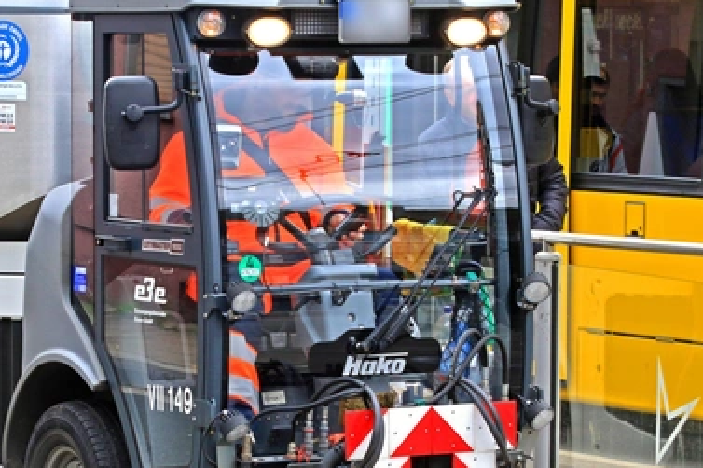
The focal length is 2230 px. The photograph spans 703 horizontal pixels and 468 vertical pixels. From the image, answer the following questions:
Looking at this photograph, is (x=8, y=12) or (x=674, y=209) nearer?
(x=8, y=12)

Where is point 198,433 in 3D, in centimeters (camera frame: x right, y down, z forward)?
(-53, 69, 774)

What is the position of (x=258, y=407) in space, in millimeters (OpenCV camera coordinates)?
(-324, 602, 7739)

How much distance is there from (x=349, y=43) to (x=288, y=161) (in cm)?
48

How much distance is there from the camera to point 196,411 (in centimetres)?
772

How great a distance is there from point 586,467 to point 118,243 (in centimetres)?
253

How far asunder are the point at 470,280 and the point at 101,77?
5.06 ft

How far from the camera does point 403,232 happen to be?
803 cm

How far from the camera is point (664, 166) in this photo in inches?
446

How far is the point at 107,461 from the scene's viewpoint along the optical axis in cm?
817

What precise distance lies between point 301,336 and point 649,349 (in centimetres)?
196

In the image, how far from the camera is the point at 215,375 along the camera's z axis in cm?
765

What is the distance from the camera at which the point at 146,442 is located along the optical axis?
8049 mm

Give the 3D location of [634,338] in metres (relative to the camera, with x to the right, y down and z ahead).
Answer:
(1.17, 0.43, 9.25)

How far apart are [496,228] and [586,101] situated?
3.68 meters

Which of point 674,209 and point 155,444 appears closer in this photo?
point 155,444

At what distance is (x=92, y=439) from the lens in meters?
8.21

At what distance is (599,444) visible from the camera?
9486 mm

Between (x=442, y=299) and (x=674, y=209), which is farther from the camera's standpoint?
(x=674, y=209)

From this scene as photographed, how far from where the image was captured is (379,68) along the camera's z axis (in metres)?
8.09

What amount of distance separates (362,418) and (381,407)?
178 millimetres
